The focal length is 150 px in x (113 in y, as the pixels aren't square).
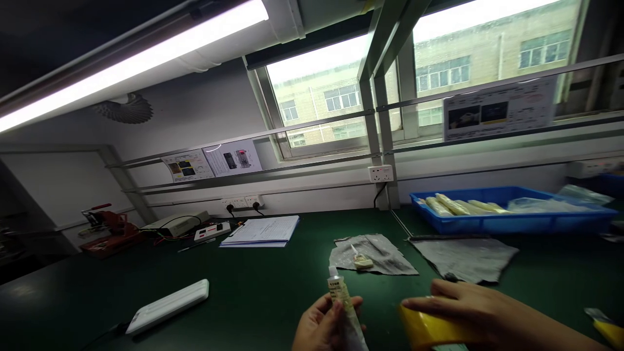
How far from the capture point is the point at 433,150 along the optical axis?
0.707 meters

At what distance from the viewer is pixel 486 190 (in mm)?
618

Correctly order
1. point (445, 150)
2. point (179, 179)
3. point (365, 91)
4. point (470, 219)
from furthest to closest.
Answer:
point (179, 179), point (445, 150), point (365, 91), point (470, 219)

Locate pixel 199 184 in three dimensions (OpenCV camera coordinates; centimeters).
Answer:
(-67.1, 6.2, 92.4)

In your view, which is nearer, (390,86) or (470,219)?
(470,219)

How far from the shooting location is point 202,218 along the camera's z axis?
3.191ft

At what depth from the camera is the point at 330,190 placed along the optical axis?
0.842 m

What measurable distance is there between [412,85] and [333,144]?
45.1 cm

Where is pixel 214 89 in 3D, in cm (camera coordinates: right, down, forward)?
(-45.6, -55.4, 73.3)

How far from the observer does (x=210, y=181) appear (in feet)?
2.894

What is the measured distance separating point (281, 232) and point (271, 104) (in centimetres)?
81.8

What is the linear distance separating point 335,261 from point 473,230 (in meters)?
0.425

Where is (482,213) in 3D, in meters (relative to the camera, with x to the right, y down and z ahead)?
(0.542, 0.151, 0.477)

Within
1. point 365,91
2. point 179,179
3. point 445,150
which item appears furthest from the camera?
point 179,179

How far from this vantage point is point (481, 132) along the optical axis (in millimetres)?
533

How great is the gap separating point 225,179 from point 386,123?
2.824 ft

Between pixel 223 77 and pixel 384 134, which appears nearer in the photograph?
pixel 384 134

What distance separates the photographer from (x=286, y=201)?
0.894m

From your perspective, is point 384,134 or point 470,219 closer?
point 470,219

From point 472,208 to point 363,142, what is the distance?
54.9 cm

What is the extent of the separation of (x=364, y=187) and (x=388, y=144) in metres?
0.317

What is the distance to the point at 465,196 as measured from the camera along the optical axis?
610 millimetres

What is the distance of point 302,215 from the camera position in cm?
90.3
